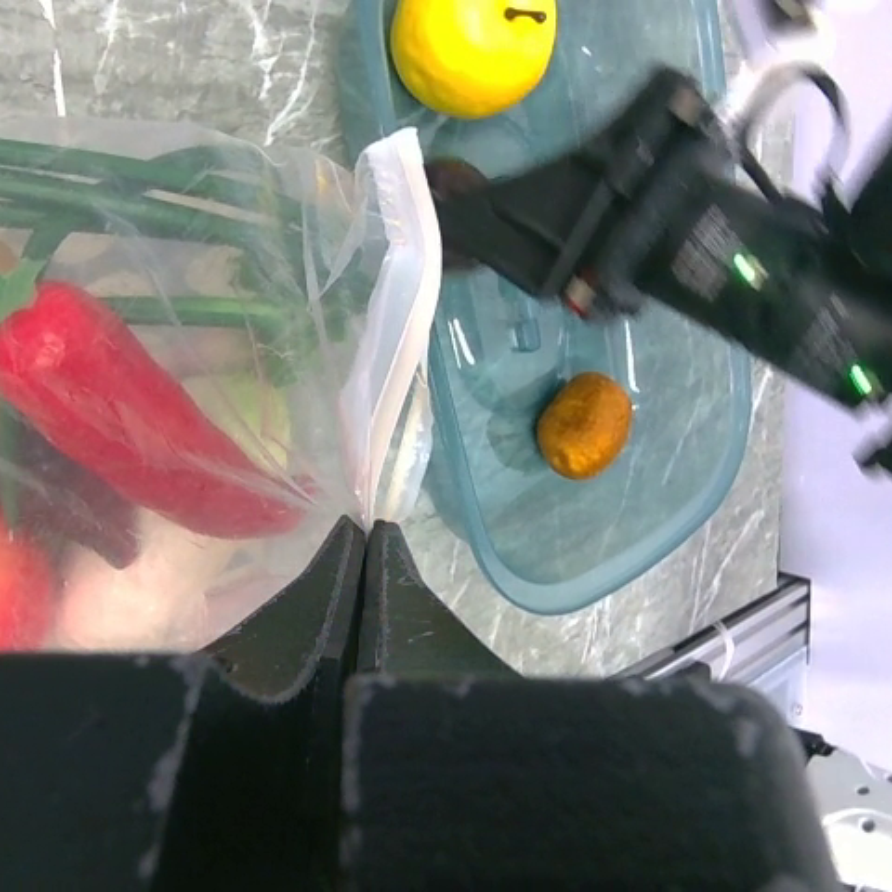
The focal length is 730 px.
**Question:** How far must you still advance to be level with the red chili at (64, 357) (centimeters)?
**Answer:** 13.3

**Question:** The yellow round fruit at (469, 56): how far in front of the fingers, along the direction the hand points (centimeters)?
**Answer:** 27.1

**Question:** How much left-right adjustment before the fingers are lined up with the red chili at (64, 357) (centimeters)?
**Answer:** 13.3 left

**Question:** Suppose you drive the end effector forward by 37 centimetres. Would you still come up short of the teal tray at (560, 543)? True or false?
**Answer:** False.

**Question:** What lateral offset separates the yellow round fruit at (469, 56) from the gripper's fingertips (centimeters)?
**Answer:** 3.3 right

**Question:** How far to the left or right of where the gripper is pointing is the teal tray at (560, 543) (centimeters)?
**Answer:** 11.2 right

